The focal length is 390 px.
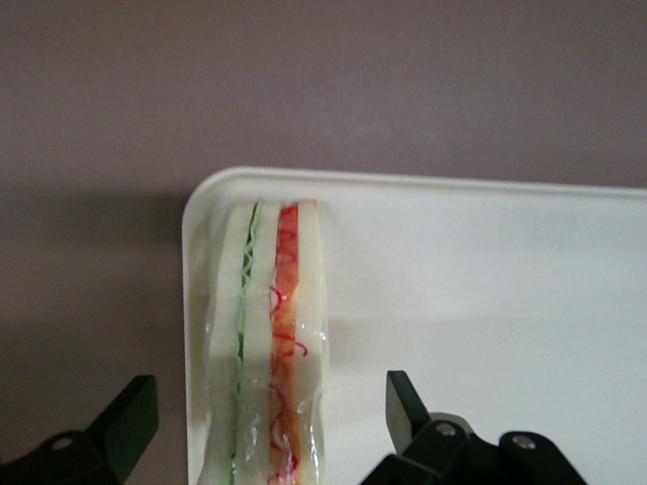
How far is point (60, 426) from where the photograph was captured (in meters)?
0.236

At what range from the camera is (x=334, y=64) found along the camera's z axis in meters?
0.215

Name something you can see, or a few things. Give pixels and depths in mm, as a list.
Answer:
- smooth matt plastic tray (485, 302): 248 mm
- pale triangular sandwich wedge (264, 333): 166 mm

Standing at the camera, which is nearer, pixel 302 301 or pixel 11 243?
pixel 302 301

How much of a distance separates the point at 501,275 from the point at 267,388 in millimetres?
164

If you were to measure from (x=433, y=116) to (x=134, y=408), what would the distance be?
0.203 m

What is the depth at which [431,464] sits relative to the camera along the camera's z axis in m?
0.088

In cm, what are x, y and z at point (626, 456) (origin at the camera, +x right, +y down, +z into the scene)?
(21.3, 14.8, 27.8)

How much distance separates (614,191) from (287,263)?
0.690 ft

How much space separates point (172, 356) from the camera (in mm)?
235

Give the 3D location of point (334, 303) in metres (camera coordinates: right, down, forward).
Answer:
(0.005, 0.034, 0.236)

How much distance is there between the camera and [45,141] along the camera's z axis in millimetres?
208

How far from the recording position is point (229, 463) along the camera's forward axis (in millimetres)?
157

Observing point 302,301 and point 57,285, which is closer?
point 302,301

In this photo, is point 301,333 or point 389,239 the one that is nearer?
point 301,333

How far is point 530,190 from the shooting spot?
0.780 ft

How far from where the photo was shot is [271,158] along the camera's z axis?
0.220 m

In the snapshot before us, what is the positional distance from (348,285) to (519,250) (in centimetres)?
11.0
